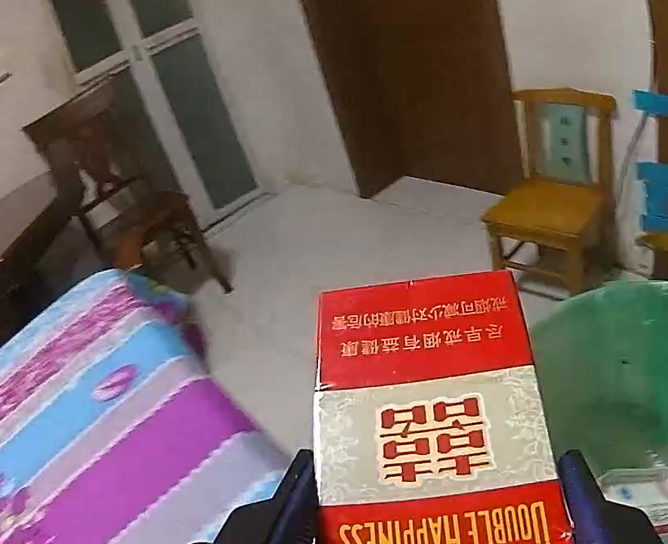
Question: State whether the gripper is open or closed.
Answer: The gripper is partly open, with its fingers on either side of a box.

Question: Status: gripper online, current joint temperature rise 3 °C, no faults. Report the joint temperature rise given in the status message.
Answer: 3 °C

Question: Tell me how far into the scene the red cigarette carton near <440, 453> sits, measured from the camera.
Answer: about 0.102 m

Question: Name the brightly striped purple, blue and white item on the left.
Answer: A patterned cloth cover

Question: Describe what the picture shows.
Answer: A gripper holds a red and cream Double Happiness cigarette box in a room with wooden chairs, a striped cloth and a green tub.

Question: Distance from camera to the spot at <598, 393>: does it exceed 0.1 m? (yes/no)
Answer: yes

Question: Distance of the small chair near <554, 199> from the lens?
Answer: about 1.170 m

